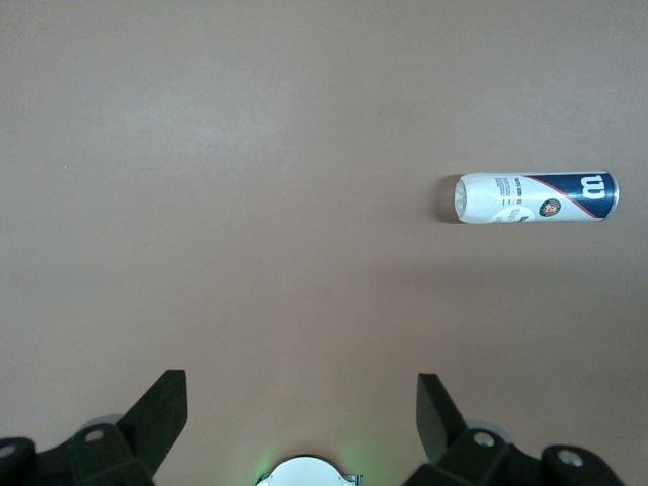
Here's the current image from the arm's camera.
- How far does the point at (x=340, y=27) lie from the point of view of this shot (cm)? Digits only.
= 57.5
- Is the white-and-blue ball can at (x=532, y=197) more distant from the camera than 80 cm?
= no
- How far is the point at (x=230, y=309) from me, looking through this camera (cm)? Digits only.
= 67.4
